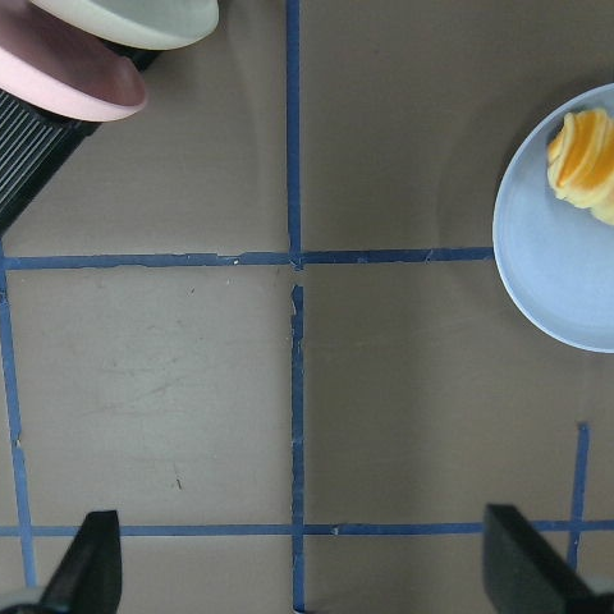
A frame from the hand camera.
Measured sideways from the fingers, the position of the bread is 23.4 cm right.
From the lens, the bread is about 41.1 cm away.
